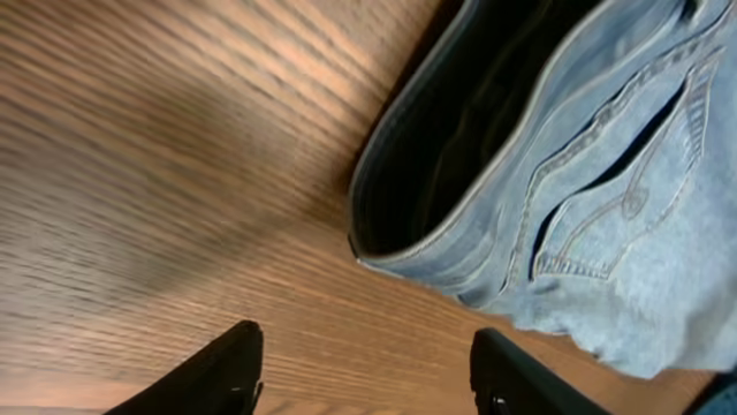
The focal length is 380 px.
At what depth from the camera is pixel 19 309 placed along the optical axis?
0.404 ft

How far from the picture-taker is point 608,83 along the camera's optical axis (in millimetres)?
149

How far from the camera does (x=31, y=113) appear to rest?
104mm

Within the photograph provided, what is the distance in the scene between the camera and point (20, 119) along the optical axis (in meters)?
0.104

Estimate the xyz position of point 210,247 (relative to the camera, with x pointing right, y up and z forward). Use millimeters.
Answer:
(-62, -15, 144)

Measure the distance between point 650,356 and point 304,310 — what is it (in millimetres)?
313

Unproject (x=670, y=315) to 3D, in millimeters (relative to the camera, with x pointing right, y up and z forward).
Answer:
(310, -110, 381)

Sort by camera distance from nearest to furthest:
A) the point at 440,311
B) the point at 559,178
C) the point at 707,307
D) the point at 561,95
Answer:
the point at 561,95, the point at 559,178, the point at 440,311, the point at 707,307

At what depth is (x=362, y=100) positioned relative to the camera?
148mm

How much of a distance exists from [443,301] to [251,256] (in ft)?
0.397

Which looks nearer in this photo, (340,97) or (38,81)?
(38,81)

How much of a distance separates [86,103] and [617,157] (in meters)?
0.225

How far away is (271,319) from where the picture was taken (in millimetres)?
171

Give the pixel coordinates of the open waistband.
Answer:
[461, 173]

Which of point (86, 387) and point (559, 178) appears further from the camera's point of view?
point (559, 178)

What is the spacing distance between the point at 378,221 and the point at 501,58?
87 mm

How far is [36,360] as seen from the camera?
13.2cm

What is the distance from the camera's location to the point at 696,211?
321mm
